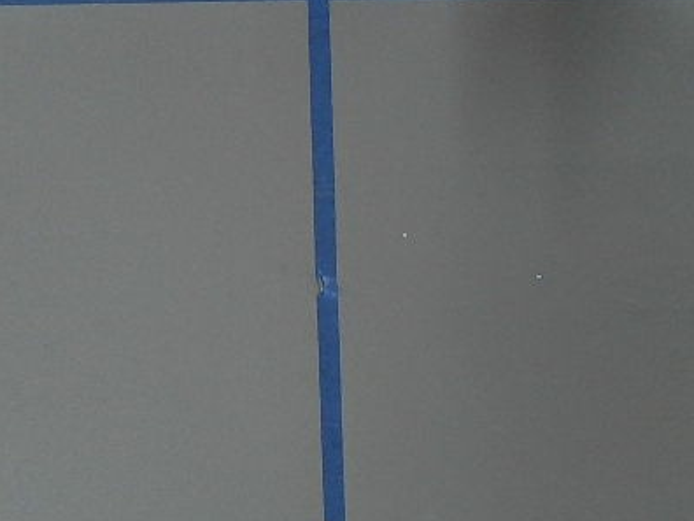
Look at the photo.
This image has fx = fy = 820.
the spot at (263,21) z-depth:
14.8 inches
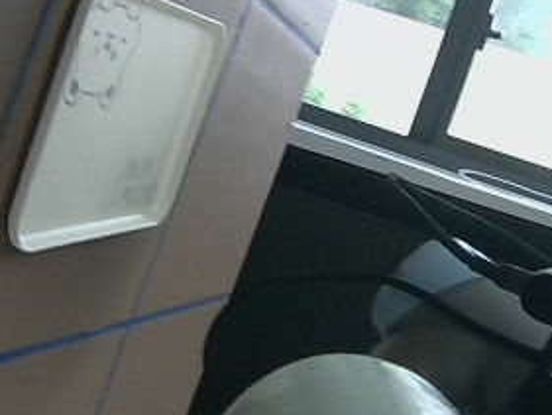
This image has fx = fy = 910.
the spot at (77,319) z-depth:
36.9 inches
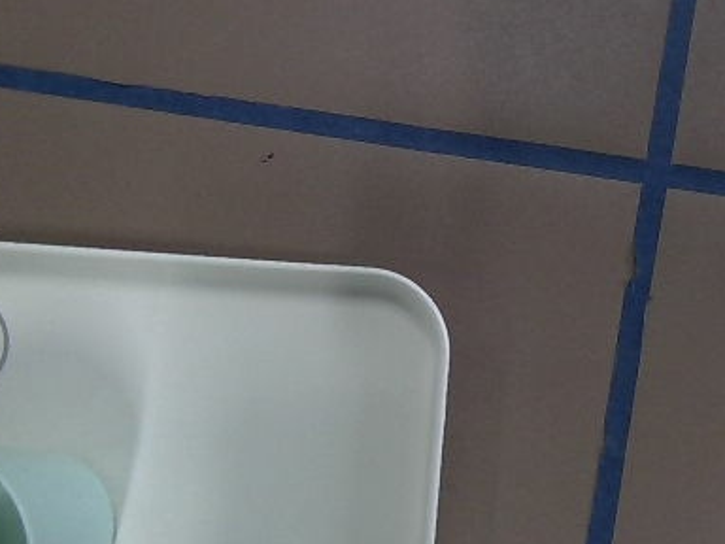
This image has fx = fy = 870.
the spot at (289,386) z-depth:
14.0 inches
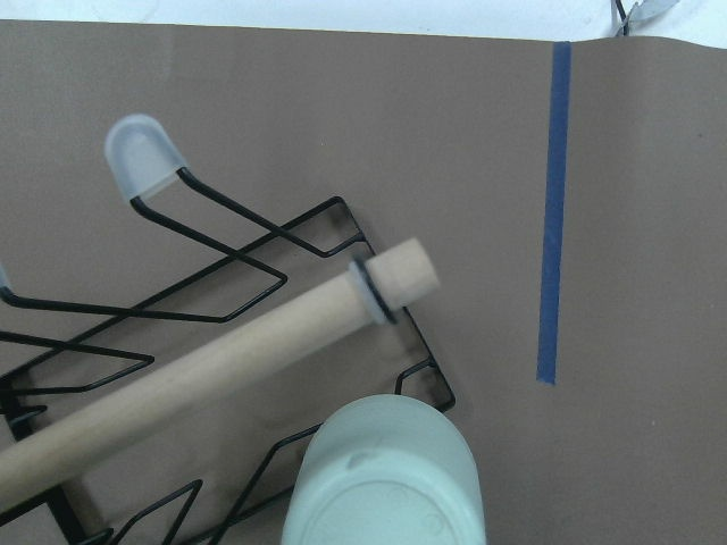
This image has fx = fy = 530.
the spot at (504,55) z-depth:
12.1 inches
